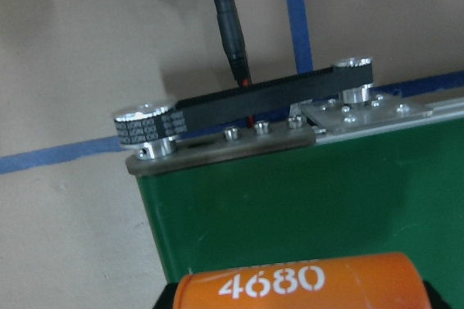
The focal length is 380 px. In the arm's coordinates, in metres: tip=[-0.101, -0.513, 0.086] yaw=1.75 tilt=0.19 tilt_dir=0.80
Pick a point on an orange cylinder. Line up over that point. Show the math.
Orange cylinder: pixel (363, 303)
Spot straight below the gripper: (285, 264)
Error right in the picture ≈ 0.014 m
Error up in the picture ≈ 0.024 m, after correcting for the viewing angle (in raw pixels, the point is below the landing spot)
Picture right, in the arm's axes = (cos(yaw), sin(yaw)) = (cos(1.75), sin(1.75)) = (-0.178, 0.984)
Picture up, in the arm's axes = (-sin(yaw), cos(yaw)) = (-0.984, -0.178)
Move = error right × picture right + error up × picture up = 0.014 × (-0.178, 0.984) + 0.024 × (-0.984, -0.178) = (-0.026, 0.010) m
Target = tip + move = (-0.101, -0.513) + (-0.026, 0.010) = (-0.127, -0.503) m
Length of the move = √((-0.026)² + 0.010²) = 0.028 m
Lined up to begin with (within 0.02 m)? 0.028 ≥ 0.02, so no
